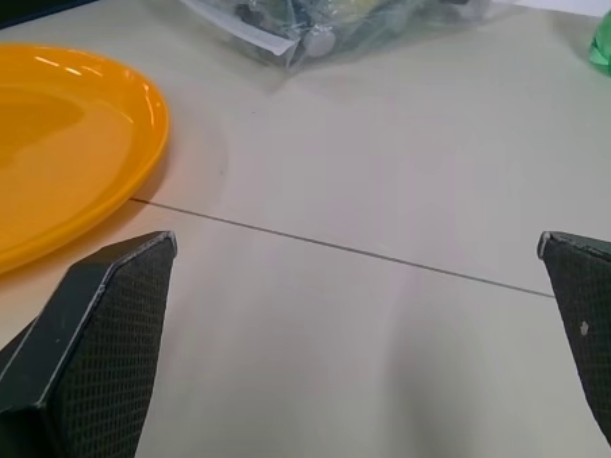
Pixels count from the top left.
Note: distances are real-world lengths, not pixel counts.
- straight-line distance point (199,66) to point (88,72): 3.0 inches
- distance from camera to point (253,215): 9.7 inches
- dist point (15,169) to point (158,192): 2.8 inches
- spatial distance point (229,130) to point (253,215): 3.1 inches
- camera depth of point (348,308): 8.2 inches
